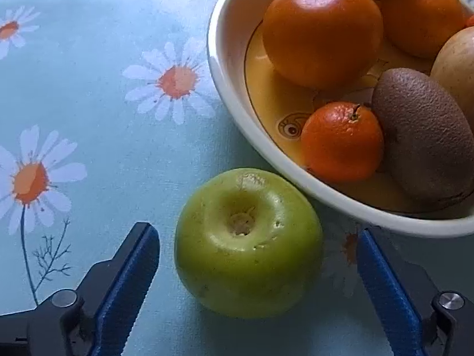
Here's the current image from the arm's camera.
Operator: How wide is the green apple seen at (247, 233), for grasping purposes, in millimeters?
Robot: 47 mm
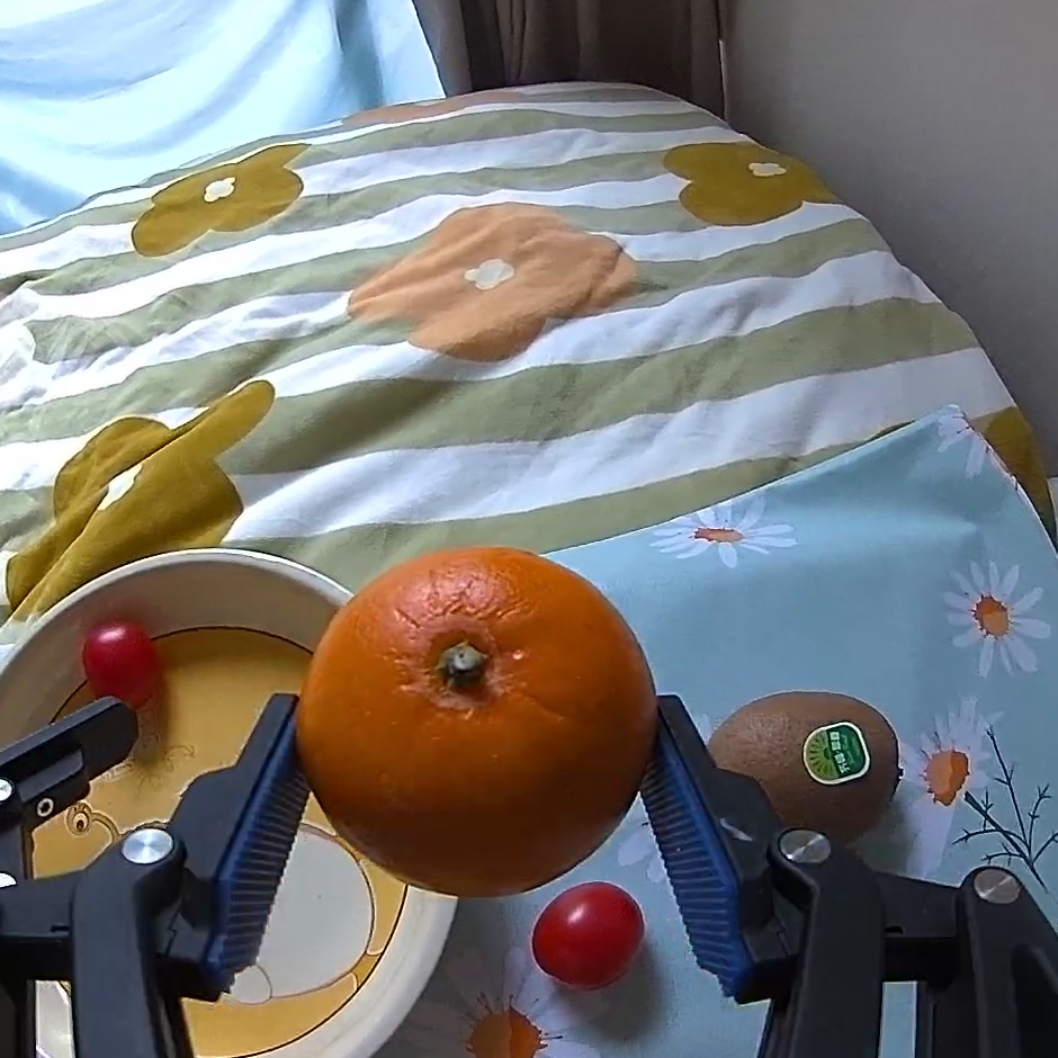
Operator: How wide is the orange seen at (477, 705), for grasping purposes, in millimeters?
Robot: 53 mm
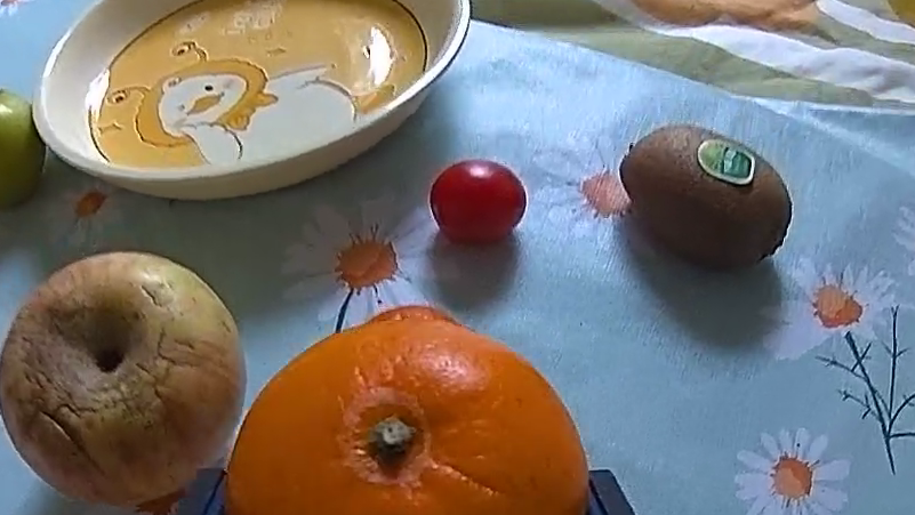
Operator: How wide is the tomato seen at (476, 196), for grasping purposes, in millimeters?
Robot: 33 mm
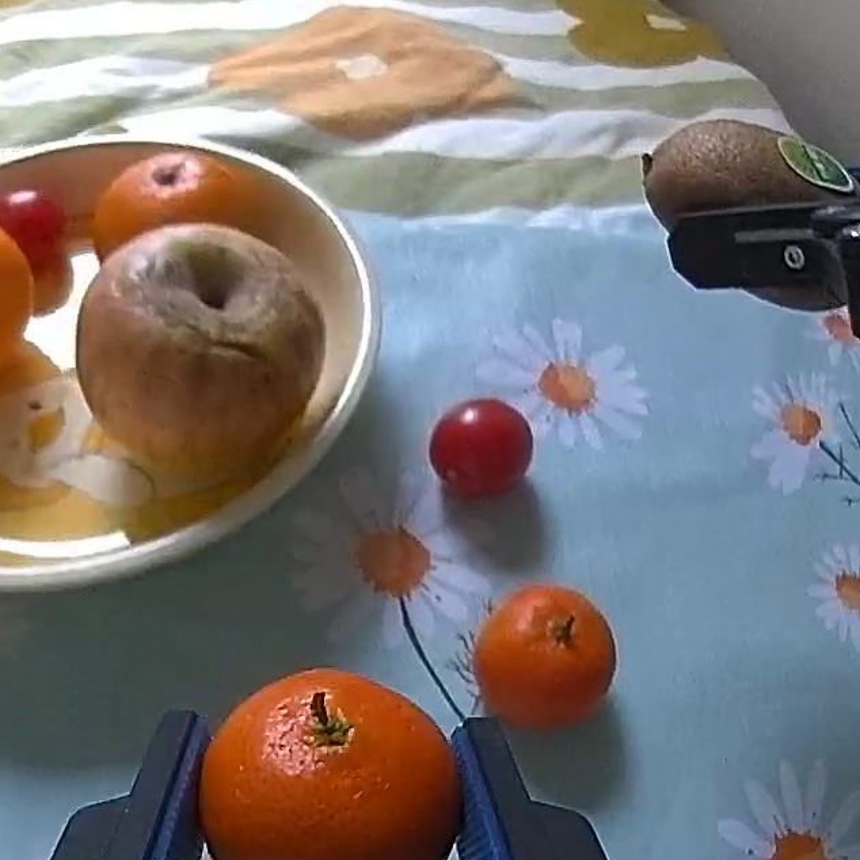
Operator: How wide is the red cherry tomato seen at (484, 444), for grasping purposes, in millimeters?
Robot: 32 mm
